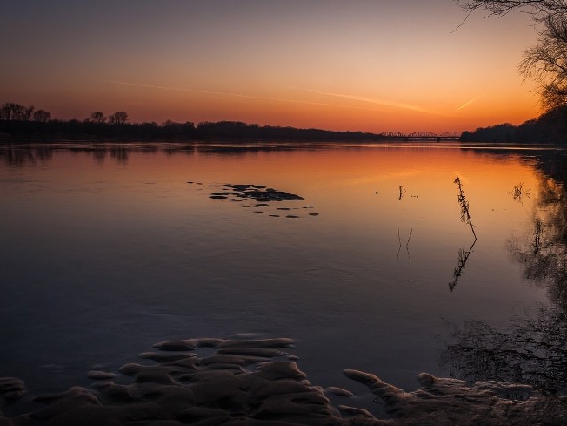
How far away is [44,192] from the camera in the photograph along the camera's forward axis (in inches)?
922

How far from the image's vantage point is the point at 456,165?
185 ft

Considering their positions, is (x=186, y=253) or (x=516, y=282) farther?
(x=186, y=253)

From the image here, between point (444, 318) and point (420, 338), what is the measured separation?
1.10 m

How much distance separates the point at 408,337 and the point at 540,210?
56.9 feet

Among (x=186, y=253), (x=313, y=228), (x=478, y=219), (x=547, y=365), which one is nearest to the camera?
(x=547, y=365)

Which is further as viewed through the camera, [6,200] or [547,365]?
[6,200]

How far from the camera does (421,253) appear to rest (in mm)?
12807

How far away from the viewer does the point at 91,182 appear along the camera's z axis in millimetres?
28096

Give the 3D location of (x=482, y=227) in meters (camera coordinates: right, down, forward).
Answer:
(7.10, 0.53, 16.90)

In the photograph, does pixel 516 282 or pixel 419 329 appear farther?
pixel 516 282

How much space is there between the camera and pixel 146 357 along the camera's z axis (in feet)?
19.9

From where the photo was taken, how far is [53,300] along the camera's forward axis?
837 centimetres

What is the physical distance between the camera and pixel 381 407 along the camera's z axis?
16.3 ft

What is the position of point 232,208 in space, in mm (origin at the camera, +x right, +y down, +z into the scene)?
(-2048, -175, 19255)

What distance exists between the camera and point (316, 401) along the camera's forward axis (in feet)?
16.4

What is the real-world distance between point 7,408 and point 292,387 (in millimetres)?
2912

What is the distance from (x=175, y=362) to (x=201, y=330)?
3.85 feet

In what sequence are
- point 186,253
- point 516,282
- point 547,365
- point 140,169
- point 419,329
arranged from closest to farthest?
point 547,365, point 419,329, point 516,282, point 186,253, point 140,169

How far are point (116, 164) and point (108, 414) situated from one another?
41.6 meters

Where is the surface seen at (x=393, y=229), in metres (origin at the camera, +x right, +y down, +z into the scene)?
(3.73, 0.56, 16.08)

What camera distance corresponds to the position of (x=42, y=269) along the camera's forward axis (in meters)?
10.5

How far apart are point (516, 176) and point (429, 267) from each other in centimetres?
3460
